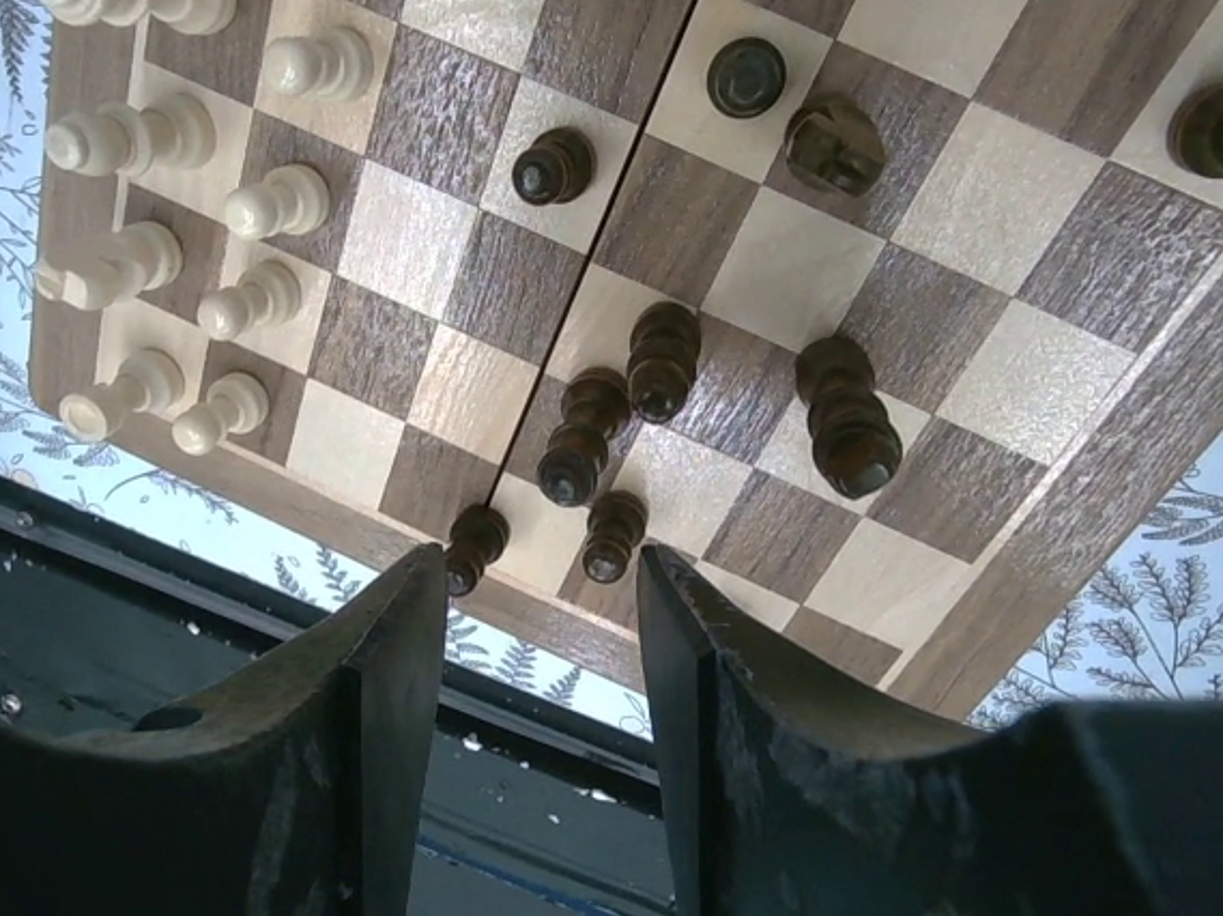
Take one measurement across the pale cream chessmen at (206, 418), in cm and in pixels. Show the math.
Actual span ≈ 2.8 cm
Edge pixels: (172, 437), (264, 389)
Span in the image = √((264 - 172)² + (437 - 389)²) = 104 px
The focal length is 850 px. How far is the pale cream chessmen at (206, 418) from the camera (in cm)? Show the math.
Distance = focal length × actual span / span in the image = 850 × 2.8 / 104 = 22.9 cm
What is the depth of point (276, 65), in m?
0.168
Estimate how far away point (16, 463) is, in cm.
30.1
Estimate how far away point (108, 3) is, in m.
0.156
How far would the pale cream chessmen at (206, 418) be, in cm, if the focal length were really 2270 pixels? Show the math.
Distance = focal length × actual span / span in the image = 2270 × 2.8 / 104 = 61.1 cm
